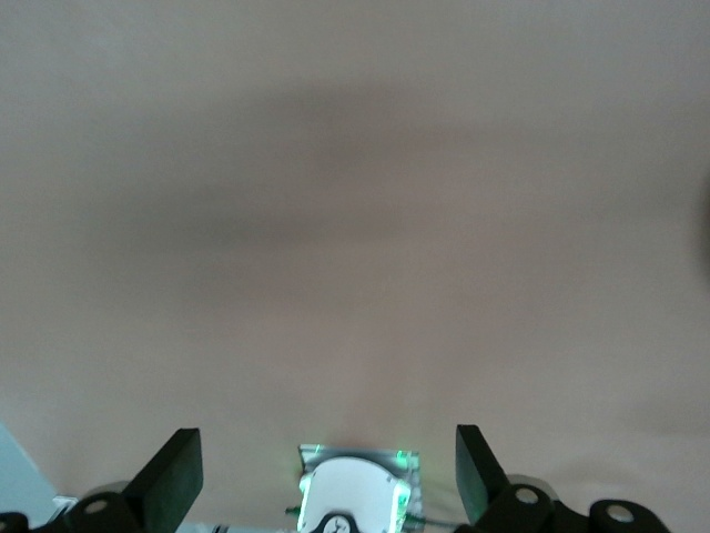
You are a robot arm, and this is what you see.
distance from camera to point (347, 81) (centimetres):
40.2
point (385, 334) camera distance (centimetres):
54.8
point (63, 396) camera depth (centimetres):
72.5
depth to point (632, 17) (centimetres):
34.5
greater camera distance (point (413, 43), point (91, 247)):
point (91, 247)
